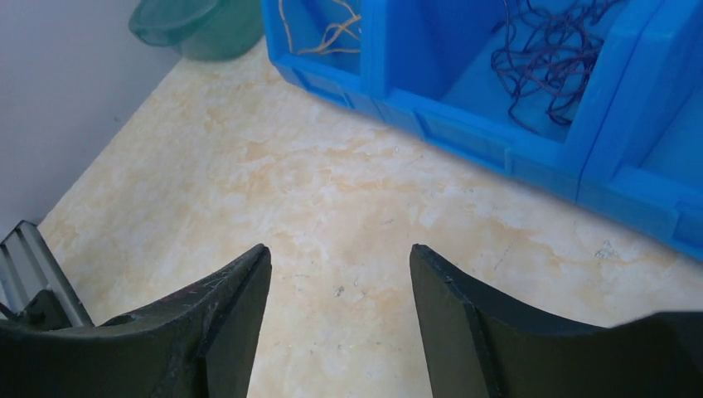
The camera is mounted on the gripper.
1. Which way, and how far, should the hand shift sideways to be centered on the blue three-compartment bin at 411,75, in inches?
2.0 in to the right
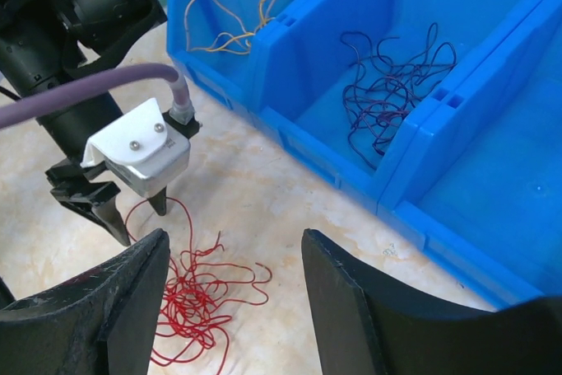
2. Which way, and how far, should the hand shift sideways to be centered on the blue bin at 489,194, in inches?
8.4 in to the right
